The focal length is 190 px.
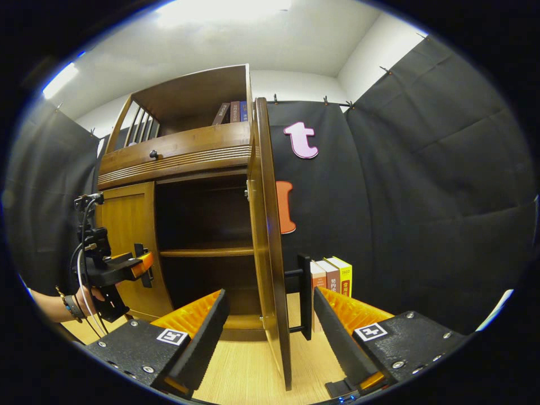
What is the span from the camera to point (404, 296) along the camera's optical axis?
22.88 inches

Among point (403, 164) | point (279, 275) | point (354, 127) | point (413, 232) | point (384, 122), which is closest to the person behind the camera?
point (279, 275)

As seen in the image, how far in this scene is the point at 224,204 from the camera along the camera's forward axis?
0.753 meters

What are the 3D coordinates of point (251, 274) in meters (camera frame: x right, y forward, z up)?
(-0.082, 0.722, -0.358)

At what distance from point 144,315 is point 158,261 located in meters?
0.251

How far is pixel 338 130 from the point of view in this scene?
102.0cm

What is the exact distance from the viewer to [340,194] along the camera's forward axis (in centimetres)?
92.7

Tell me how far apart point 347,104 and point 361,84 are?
74.8 centimetres

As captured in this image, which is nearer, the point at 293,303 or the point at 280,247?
the point at 280,247

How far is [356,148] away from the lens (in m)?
1.000

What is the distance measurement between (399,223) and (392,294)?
0.430 metres

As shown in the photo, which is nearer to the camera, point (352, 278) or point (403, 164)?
point (403, 164)

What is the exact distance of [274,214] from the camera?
141mm

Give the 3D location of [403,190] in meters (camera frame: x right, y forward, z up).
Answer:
(0.666, 0.716, 0.073)

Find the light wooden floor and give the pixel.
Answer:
(243, 371)

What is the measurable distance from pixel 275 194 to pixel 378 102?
116.9cm

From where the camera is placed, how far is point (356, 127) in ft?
3.421

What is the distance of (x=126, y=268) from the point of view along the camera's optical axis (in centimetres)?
20.1
